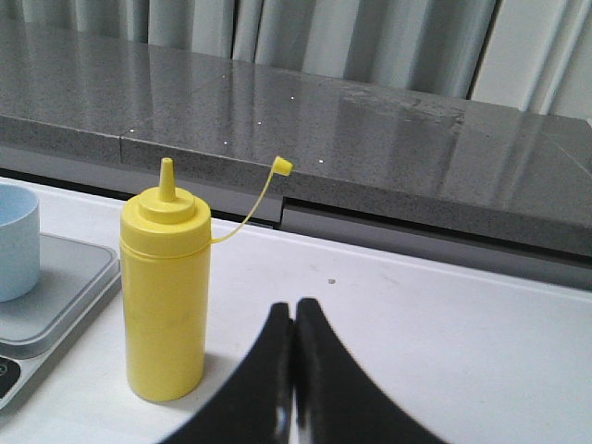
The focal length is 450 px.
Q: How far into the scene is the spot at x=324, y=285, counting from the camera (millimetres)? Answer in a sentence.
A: Measured from the camera, the spot at x=324, y=285 is 534 mm away.
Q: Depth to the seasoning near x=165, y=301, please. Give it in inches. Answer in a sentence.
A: In camera coordinates, the seasoning near x=165, y=301 has a depth of 12.6 in.
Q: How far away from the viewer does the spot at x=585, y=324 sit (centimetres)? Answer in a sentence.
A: The camera is separated from the spot at x=585, y=324 by 53.5 cm.
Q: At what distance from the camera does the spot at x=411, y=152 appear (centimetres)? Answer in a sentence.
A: The spot at x=411, y=152 sits 70.4 cm from the camera.
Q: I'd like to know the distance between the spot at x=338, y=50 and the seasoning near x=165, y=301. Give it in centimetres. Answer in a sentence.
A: Going straight from the spot at x=338, y=50 to the seasoning near x=165, y=301 covers 92.2 cm.
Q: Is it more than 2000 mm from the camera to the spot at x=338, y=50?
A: no
